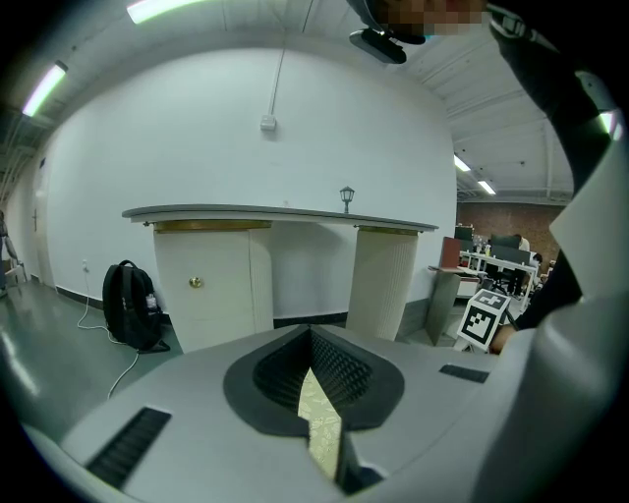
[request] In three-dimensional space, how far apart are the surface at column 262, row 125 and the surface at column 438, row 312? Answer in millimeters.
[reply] 2074 millimeters
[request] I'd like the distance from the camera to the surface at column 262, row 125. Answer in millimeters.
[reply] 680 millimeters
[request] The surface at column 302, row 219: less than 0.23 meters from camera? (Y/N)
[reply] N
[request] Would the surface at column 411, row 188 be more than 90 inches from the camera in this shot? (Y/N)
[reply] N
